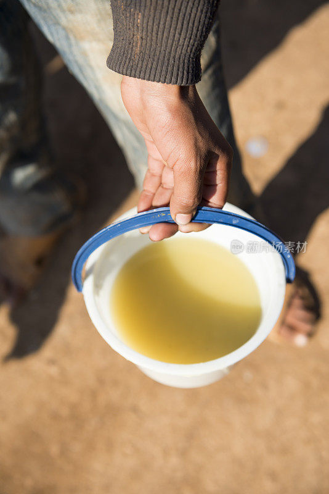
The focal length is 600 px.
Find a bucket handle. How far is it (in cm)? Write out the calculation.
Pixel: (166, 217)
Opposite edges: (82, 245), (273, 232)
Size in pixels = sqrt((273 - 82)**2 + (245 - 232)**2) = 191 px
Actual size ~ 17.8 cm
Depth = focal length * actual size / size in pixels = 600 * 17.8 / 191 = 55.9 cm
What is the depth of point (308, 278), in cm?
84.6
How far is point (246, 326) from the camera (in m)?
0.620
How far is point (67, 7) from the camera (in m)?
0.563
